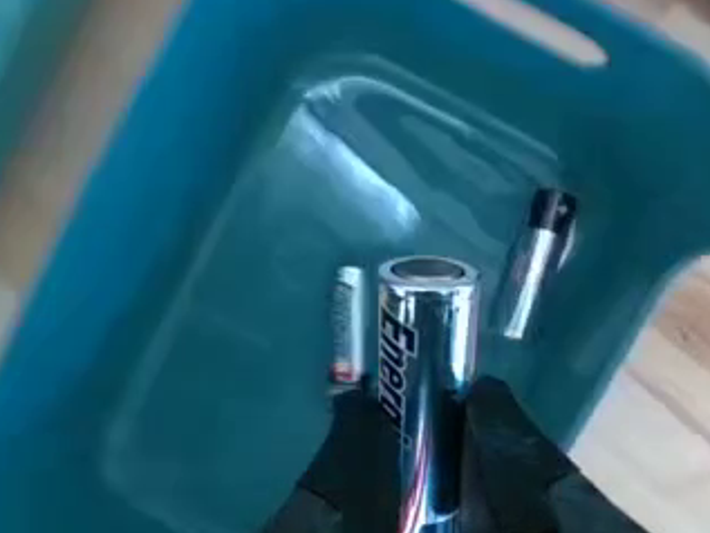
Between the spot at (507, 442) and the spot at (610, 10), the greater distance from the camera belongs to the spot at (610, 10).
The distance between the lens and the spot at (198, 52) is 18.6 cm.
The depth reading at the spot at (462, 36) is 21.3 cm.
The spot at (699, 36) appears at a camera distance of 25.1 cm.
